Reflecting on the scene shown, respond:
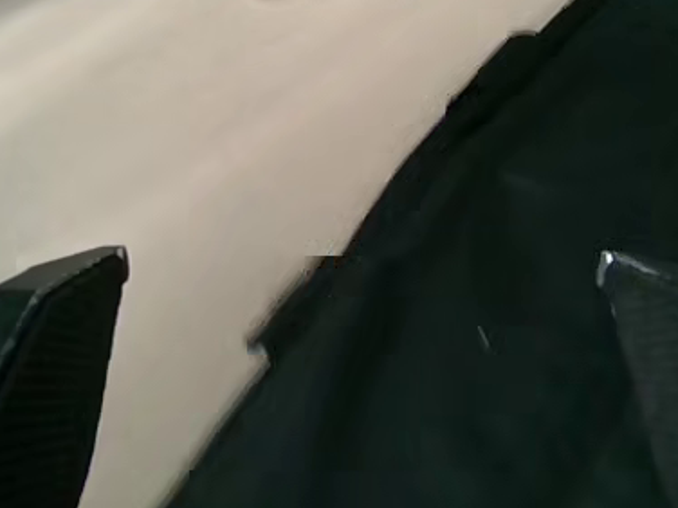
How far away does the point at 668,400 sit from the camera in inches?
3.48

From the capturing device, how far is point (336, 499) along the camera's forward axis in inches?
8.06

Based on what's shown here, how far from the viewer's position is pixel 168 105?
0.37 metres

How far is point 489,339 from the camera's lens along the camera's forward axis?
0.731 ft

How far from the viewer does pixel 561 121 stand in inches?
10.27

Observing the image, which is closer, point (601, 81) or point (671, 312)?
point (671, 312)

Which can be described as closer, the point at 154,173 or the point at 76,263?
the point at 76,263

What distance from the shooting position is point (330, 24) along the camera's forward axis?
38.0 cm

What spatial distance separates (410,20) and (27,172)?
0.22m

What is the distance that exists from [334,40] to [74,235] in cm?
16.5

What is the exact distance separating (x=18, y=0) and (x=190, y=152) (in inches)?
9.62

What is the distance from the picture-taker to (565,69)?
27.8 centimetres

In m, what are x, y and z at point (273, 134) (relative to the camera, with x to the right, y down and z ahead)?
(-0.031, -0.057, 0.338)

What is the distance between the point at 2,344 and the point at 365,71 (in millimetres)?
303

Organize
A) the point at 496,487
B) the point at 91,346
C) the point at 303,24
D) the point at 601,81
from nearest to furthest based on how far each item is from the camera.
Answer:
1. the point at 91,346
2. the point at 496,487
3. the point at 601,81
4. the point at 303,24

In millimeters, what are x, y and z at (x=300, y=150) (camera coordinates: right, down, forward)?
(-18, -48, 328)

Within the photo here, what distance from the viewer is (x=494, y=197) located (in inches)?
9.78

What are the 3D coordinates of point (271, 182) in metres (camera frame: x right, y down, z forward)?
(-0.030, -0.032, 0.319)

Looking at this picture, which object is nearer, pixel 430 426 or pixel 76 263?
pixel 76 263

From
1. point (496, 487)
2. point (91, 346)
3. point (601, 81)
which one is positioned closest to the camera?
point (91, 346)

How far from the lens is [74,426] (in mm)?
80

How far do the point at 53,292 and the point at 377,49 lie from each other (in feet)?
1.00

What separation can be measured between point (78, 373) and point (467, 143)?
0.21m
